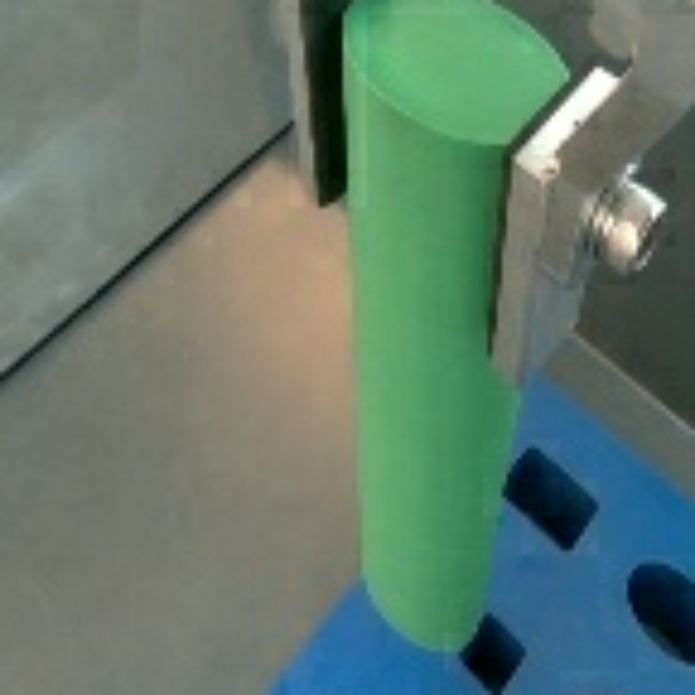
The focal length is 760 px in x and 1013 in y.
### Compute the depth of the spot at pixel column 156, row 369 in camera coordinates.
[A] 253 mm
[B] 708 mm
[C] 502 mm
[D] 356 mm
C

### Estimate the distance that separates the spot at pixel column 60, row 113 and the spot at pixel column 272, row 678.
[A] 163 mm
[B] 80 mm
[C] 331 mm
C

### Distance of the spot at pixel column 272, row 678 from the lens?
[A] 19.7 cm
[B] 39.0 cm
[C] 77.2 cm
B

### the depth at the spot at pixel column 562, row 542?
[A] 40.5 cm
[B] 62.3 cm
A

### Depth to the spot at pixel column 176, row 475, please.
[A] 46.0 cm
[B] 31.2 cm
A

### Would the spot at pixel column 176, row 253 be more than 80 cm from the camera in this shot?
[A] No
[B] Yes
A

